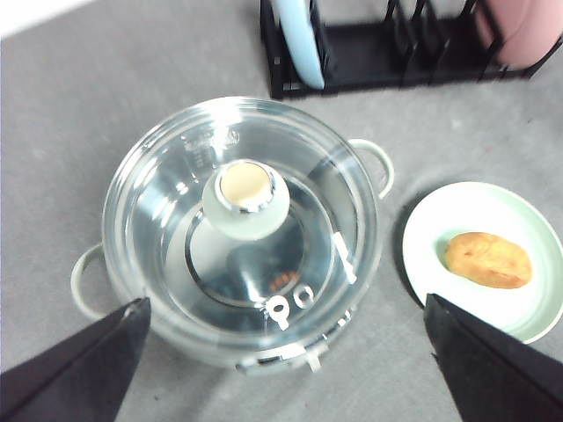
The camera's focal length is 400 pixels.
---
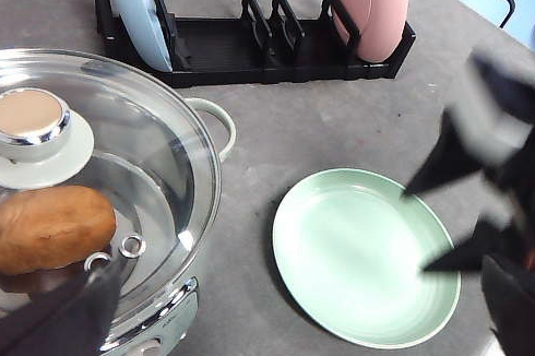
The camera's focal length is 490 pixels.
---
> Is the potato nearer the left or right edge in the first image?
Right.
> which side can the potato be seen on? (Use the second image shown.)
Left.
